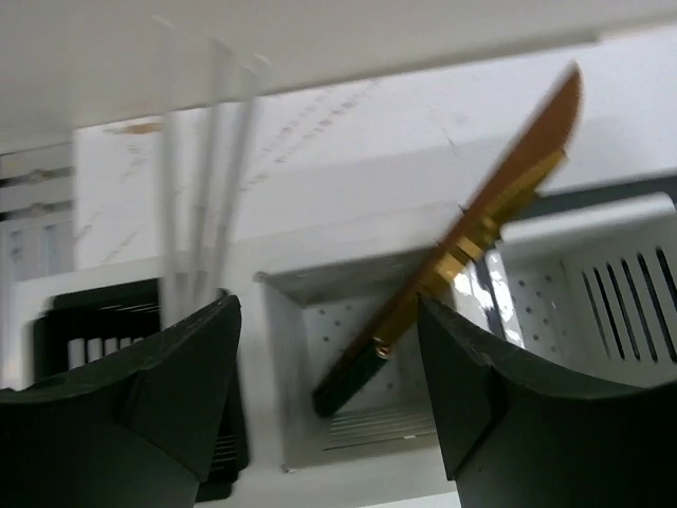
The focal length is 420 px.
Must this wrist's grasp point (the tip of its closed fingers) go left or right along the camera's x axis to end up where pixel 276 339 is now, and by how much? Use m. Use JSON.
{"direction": "left", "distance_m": 0.021}

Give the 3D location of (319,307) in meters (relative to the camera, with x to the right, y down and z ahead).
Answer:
(-0.014, 0.030, 0.267)

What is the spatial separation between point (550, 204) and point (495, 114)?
175 millimetres

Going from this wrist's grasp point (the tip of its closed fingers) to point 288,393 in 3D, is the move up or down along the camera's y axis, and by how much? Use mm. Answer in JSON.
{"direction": "down", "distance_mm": 40}

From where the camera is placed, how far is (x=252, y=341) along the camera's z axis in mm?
160

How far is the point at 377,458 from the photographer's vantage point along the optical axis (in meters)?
0.149

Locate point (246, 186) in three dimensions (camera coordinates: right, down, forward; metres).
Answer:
(-0.071, -0.055, 0.312)

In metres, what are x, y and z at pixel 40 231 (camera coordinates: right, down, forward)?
(-0.246, -0.024, 0.335)

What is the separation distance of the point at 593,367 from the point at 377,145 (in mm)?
206

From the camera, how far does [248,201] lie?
1.015 ft

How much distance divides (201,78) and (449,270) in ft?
0.802

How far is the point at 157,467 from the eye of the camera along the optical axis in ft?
0.276

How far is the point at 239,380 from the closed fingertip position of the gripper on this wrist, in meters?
0.045

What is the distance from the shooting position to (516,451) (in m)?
0.065

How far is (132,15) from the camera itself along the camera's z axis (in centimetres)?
23.4

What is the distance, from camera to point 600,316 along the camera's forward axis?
0.753 feet

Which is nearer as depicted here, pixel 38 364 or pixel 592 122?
pixel 38 364

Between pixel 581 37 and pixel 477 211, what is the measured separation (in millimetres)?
282

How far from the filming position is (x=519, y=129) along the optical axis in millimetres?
308

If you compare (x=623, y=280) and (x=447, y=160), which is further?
(x=447, y=160)

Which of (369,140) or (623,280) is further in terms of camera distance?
(369,140)

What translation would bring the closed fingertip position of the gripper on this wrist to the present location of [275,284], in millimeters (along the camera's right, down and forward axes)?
(-22, -6, 26)

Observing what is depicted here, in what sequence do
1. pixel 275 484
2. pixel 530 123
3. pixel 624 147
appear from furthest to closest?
pixel 624 147
pixel 275 484
pixel 530 123

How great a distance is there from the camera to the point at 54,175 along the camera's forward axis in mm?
342

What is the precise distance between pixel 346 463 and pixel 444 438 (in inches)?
2.17

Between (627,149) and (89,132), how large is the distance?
0.414 meters

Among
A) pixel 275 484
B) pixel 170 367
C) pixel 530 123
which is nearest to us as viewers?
pixel 170 367
